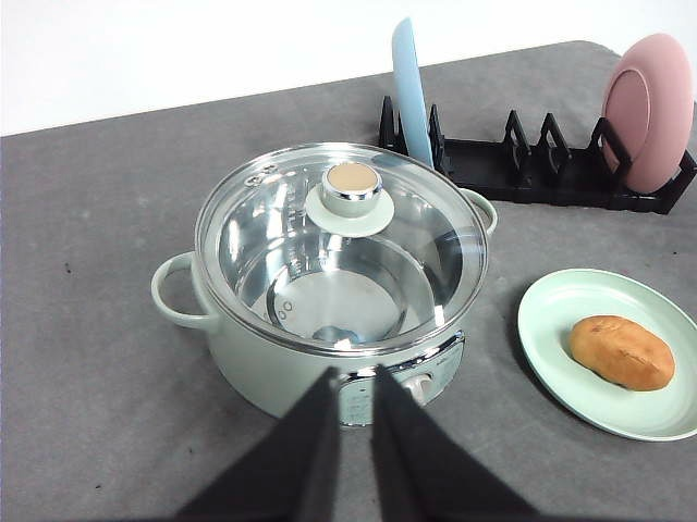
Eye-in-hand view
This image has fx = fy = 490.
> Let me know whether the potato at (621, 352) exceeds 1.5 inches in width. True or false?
true
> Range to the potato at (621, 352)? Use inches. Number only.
18.5
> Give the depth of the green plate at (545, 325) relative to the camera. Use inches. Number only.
21.4
